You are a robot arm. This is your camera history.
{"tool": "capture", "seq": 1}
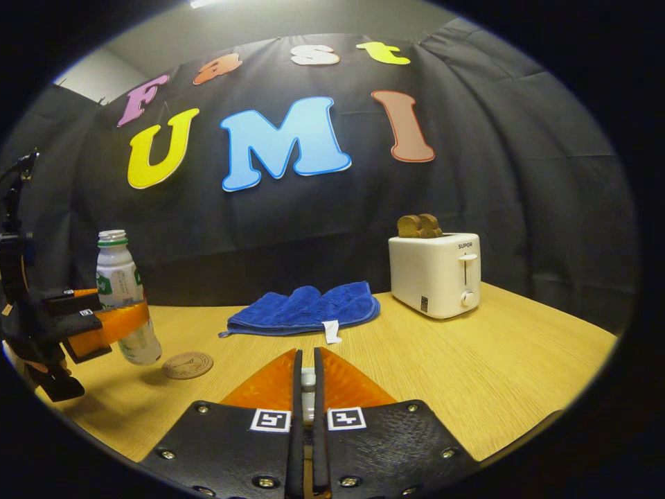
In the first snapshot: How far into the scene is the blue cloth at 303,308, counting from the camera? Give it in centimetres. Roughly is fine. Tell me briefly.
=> About 41cm from the camera.
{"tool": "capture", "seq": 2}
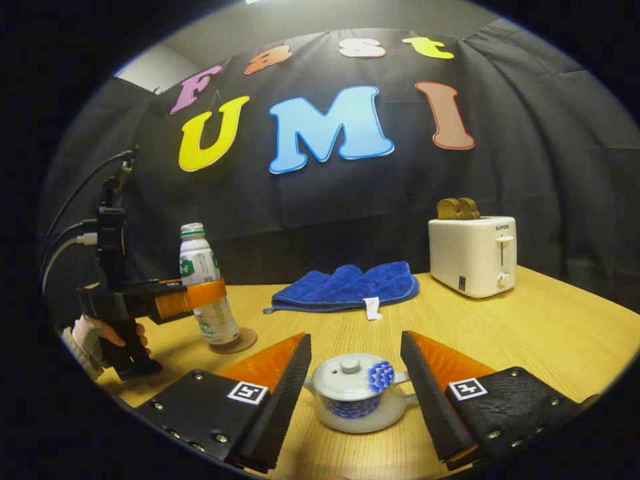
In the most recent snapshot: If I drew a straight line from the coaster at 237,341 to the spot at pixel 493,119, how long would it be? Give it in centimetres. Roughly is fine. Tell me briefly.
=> Approximately 107cm.
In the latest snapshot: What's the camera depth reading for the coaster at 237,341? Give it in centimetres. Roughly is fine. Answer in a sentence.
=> The coaster at 237,341 sits about 28cm away.
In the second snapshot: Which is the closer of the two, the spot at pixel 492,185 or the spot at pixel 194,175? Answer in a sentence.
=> The spot at pixel 492,185 is nearer.
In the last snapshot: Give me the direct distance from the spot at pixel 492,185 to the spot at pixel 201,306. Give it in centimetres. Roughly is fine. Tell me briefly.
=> About 83cm.
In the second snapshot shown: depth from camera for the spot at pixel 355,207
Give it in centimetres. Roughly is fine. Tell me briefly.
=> Somewhere near 61cm.
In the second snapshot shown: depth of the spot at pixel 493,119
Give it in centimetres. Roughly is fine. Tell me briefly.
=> Maybe 48cm.
